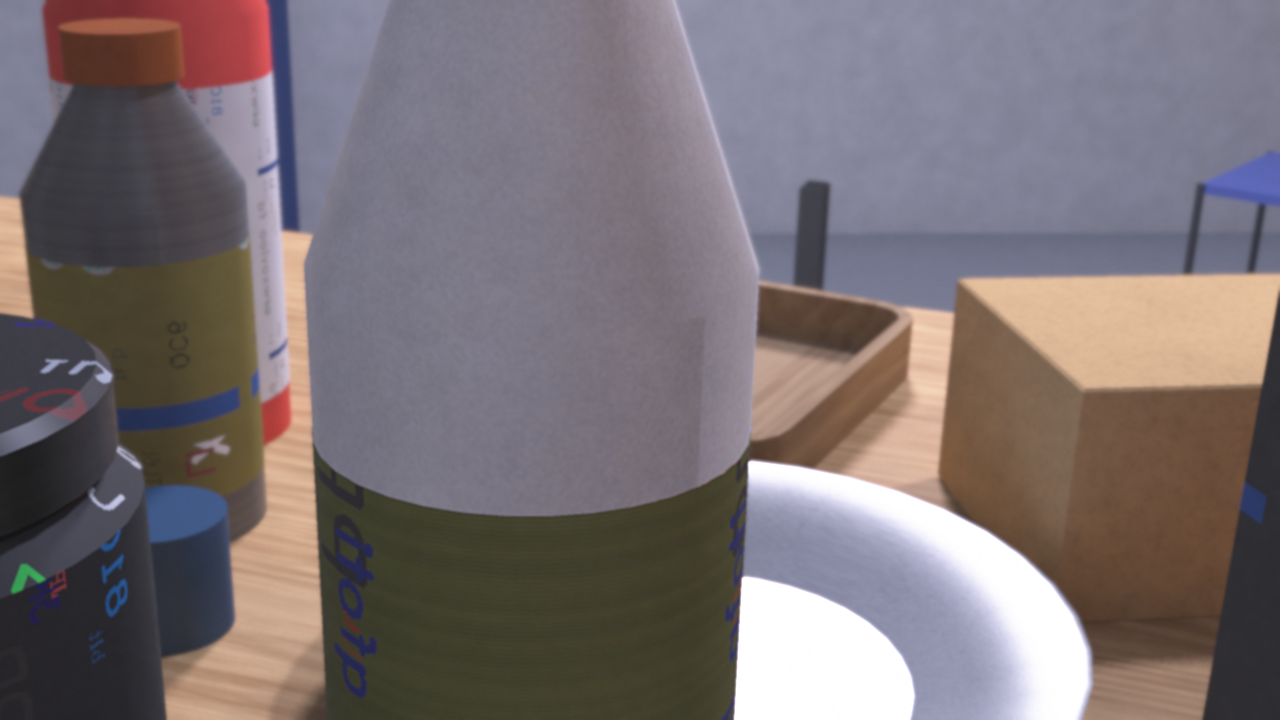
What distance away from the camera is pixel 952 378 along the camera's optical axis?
0.46 metres

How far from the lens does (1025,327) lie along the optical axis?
409 mm

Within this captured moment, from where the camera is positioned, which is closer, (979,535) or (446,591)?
(446,591)

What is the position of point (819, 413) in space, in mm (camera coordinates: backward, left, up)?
(-472, -57, -17)

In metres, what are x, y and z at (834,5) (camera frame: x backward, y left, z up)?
(-3.659, -0.475, 0.867)

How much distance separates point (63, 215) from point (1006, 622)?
0.25 meters

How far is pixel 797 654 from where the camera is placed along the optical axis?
0.36m

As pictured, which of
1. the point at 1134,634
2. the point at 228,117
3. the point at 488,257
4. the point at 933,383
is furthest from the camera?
the point at 933,383

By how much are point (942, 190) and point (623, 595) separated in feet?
12.38

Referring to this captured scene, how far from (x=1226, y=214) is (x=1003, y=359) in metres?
3.84

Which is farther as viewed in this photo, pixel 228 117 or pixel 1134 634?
pixel 228 117

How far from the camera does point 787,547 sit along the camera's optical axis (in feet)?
1.33

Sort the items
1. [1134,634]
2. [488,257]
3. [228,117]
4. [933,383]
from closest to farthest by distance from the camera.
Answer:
[488,257] → [1134,634] → [228,117] → [933,383]

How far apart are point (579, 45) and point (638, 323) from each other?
0.03m

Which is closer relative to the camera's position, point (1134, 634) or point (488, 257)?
point (488, 257)

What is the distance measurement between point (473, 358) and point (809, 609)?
23.0cm

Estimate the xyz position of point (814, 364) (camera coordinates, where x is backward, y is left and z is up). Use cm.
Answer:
(-56.0, -6.5, -0.2)

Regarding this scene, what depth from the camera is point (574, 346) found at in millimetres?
172

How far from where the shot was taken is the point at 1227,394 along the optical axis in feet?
1.22

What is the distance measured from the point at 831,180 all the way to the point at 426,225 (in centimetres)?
369.9

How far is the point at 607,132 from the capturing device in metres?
0.17

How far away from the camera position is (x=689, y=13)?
142.91 inches

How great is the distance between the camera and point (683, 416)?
18.2 cm
